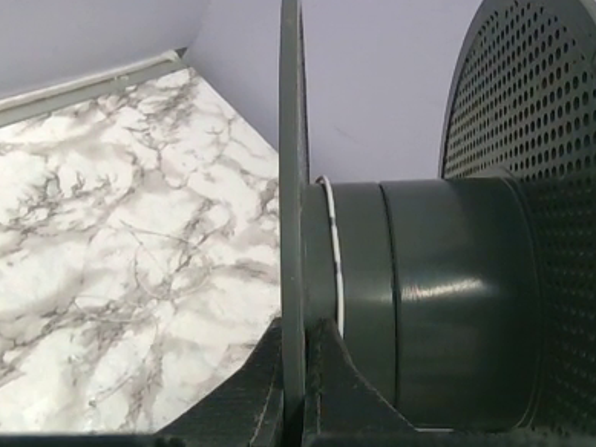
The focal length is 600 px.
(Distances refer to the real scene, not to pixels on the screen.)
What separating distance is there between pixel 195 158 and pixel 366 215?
0.634 m

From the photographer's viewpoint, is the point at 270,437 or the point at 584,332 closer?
the point at 270,437

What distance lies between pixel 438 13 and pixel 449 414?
665mm

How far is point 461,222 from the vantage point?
17.6 centimetres

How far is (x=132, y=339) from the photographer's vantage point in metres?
0.580

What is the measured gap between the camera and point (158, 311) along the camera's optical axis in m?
0.615

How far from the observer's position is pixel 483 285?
163 millimetres

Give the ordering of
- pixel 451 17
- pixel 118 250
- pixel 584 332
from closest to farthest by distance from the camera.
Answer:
pixel 584 332 < pixel 118 250 < pixel 451 17

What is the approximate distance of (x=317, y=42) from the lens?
83.4 cm

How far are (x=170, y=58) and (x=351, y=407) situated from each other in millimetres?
871

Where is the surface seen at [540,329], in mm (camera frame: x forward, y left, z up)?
(158, -66, -29)

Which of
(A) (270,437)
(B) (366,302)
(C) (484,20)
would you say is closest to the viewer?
(A) (270,437)

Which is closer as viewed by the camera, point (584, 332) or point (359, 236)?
point (584, 332)

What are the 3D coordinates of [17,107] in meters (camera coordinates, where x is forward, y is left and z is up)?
(0.685, 0.308, 0.127)

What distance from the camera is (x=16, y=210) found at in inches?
23.66

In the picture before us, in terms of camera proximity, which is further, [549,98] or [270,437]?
[549,98]

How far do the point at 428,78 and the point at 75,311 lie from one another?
1.665 feet

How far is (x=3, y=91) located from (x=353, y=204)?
0.624 metres

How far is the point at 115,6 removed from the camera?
28.49 inches

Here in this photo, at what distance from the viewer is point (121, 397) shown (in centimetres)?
53.9

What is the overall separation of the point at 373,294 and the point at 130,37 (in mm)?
732

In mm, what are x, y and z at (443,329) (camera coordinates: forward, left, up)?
(161, -40, -29)

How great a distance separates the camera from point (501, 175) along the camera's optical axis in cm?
19.2
